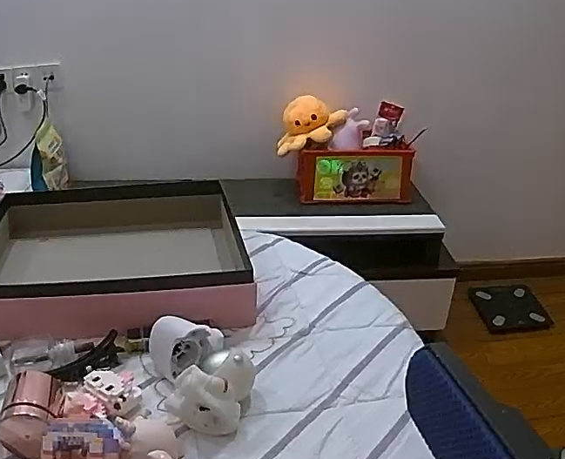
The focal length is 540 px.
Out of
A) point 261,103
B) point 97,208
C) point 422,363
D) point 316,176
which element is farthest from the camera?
point 261,103

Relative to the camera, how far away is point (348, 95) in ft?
5.29

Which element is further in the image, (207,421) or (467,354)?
(467,354)

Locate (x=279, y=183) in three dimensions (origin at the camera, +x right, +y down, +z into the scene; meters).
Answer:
(-0.007, -0.141, 1.650)

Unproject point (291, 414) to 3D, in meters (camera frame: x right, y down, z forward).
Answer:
(0.010, 0.137, 0.387)

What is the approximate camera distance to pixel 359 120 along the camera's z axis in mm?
1510

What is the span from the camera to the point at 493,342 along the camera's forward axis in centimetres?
157.9

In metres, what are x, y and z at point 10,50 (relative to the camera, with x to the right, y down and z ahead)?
(-0.832, -0.558, 1.453)

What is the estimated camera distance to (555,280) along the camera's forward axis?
1.92 meters

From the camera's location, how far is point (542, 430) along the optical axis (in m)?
1.23

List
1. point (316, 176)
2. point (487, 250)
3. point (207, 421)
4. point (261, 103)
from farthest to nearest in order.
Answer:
1. point (487, 250)
2. point (261, 103)
3. point (316, 176)
4. point (207, 421)

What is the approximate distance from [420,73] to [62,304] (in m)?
1.43

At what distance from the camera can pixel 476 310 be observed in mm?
1734

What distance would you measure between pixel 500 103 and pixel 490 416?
177.6 cm

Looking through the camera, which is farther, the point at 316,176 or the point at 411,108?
the point at 411,108

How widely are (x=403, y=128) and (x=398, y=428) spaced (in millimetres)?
1411

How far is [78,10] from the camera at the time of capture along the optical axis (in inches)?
56.26

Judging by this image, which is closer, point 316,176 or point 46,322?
point 46,322

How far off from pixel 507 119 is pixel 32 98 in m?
1.56

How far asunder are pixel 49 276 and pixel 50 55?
1.19 m

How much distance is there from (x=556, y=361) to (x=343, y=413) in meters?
1.40

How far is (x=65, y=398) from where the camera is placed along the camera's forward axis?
359 mm

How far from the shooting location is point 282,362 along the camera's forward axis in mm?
441
